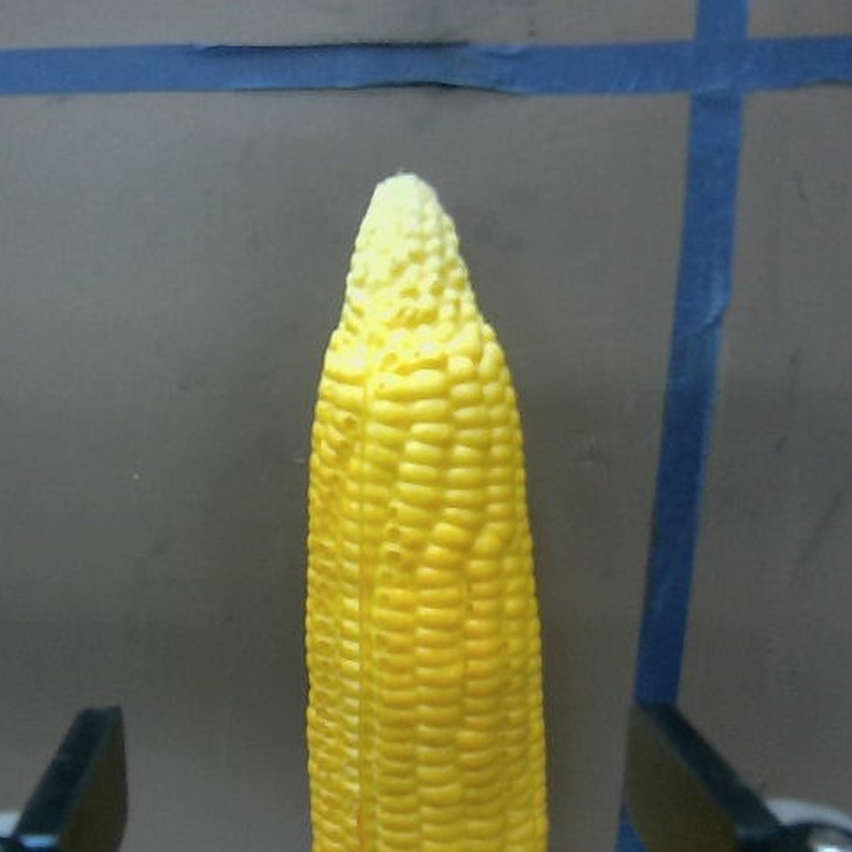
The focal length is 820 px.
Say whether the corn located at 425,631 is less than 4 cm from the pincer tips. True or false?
true
